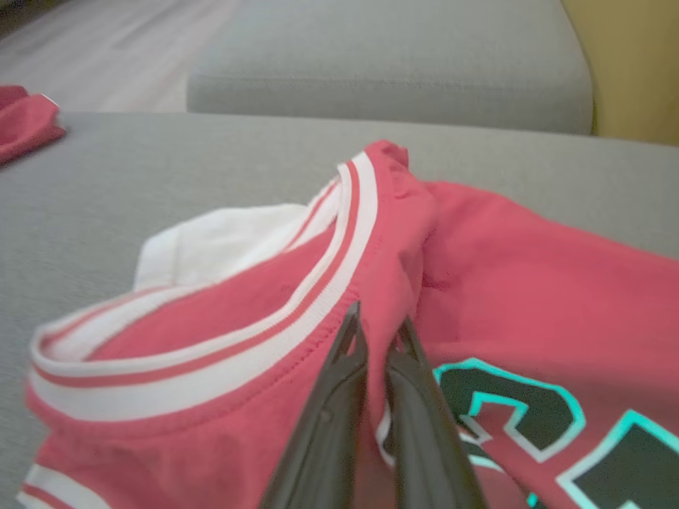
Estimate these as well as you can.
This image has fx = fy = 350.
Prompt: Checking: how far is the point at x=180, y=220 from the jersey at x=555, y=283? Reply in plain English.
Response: roughly 219 mm

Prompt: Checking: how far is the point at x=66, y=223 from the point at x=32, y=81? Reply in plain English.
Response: roughly 1674 mm

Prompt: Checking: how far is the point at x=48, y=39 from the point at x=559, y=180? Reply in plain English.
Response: roughly 2332 mm

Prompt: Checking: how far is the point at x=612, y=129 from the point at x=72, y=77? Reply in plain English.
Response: roughly 1750 mm

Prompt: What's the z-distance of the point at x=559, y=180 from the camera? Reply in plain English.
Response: Depth: 224 mm.

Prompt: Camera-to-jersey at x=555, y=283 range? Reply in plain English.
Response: Maybe 151 mm.

